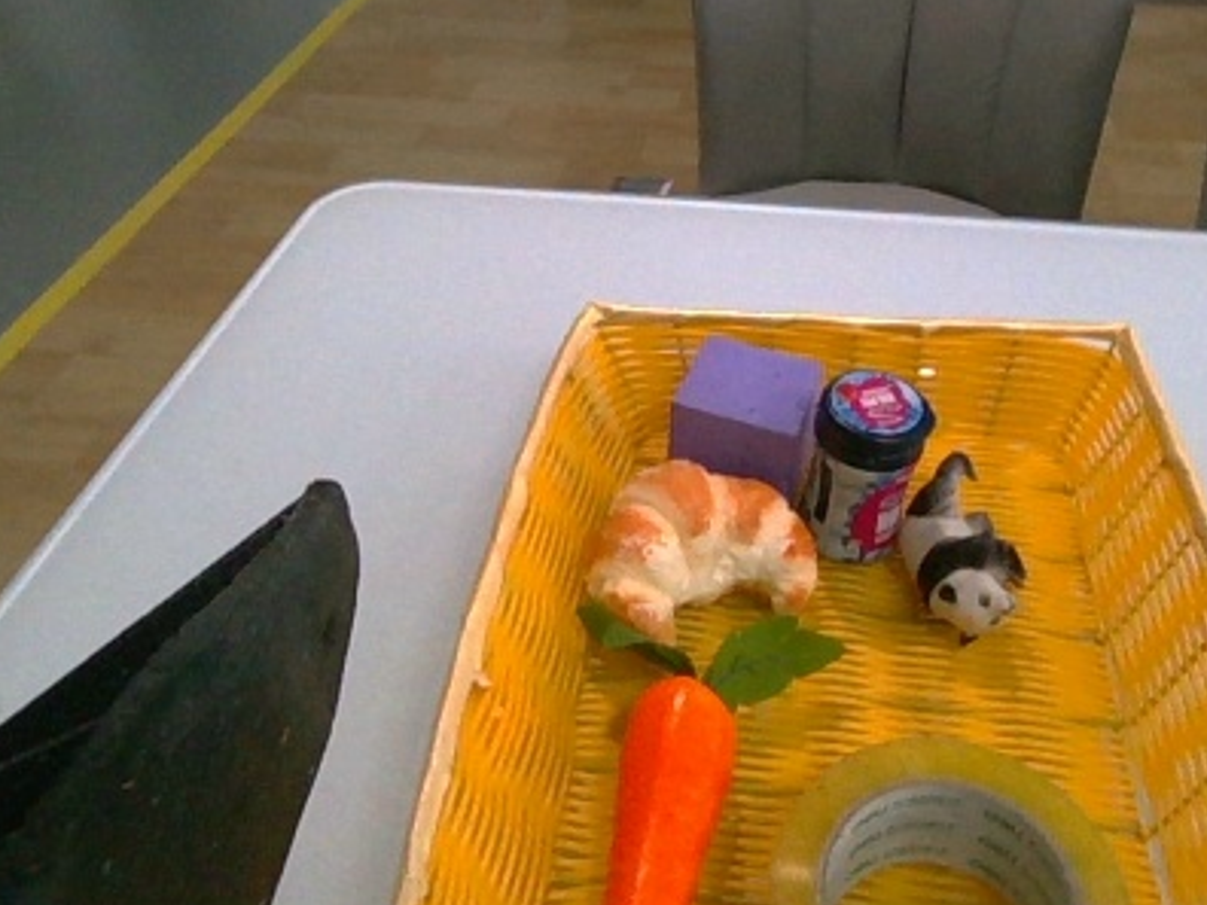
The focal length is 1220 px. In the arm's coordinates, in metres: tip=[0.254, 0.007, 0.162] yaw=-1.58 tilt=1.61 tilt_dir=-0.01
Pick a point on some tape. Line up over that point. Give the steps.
Tape: at (952, 869)
Going straight down, the gripper lands: below the image
Error right in the image ≈ 0.081 m
Error up in the image ≈ 0.196 m
Image right, in the arm's axes = (cos(yaw), sin(yaw)) = (cos(-1.58), sin(-1.58)) = (-0.009, -1.000)
Image up, in the arm's axes = (-sin(yaw), cos(yaw)) = (1.000, -0.009)
Move = error right · image right + error up · image up = 0.081 · (-0.009, -1.000) + 0.196 · (1.000, -0.009) = (0.195, -0.083) m
New position = tip + move = (0.254, 0.007) + (0.195, -0.083) = (0.449, -0.076) m
Length of the move = √(0.195² + (-0.083)²) = 0.212 m
Already lined up (within 0.02 m)? 0.212 ≥ 0.02, so no
